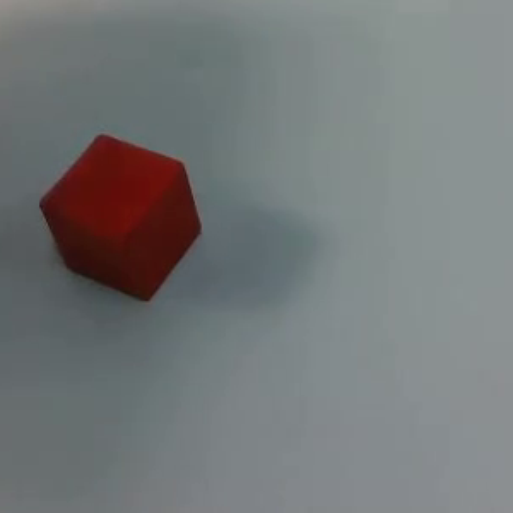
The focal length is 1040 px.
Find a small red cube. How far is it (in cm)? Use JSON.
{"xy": [120, 212], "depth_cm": 46.8}
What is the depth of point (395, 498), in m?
0.421
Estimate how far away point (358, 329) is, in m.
0.475
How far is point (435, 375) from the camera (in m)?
0.455
